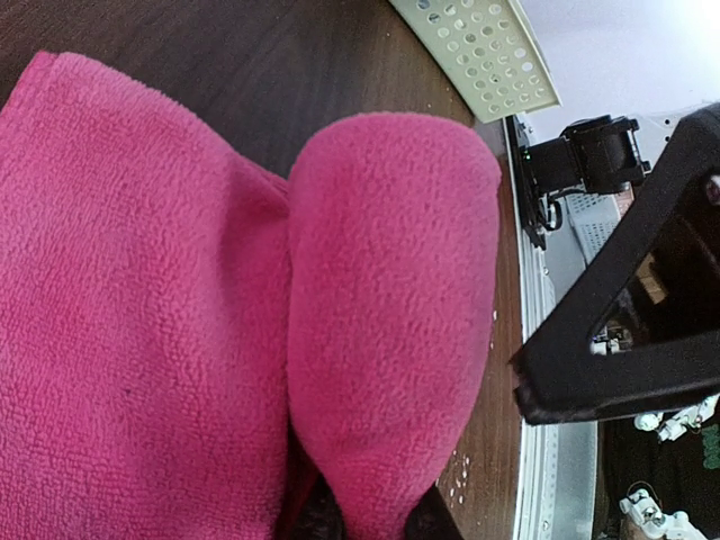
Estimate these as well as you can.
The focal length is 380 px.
depth of the spot at pixel (x=566, y=278) relative to the spot at pixel (x=165, y=464), how much more
47.7 centimetres
Let me know the depth of the spot at pixel (x=446, y=245).
7.6 centimetres
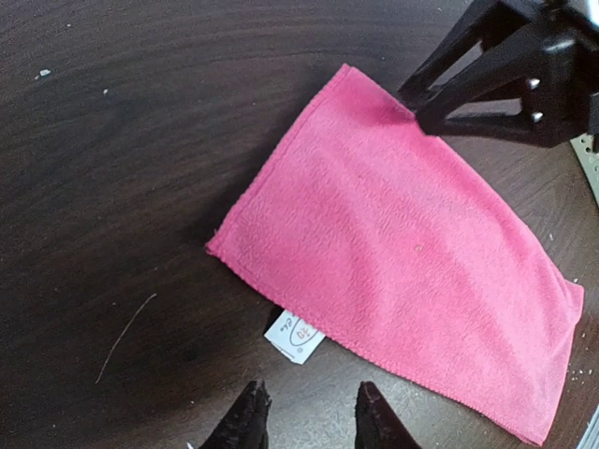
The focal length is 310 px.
Let me know the depth of the spot at pixel (x=445, y=390).
16.7 centimetres
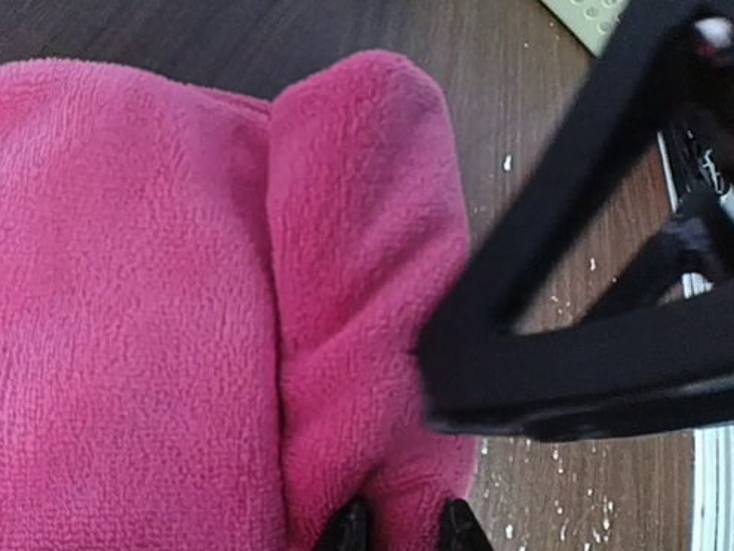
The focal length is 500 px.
Let me know the depth of the spot at pixel (x=561, y=111).
24.4 centimetres
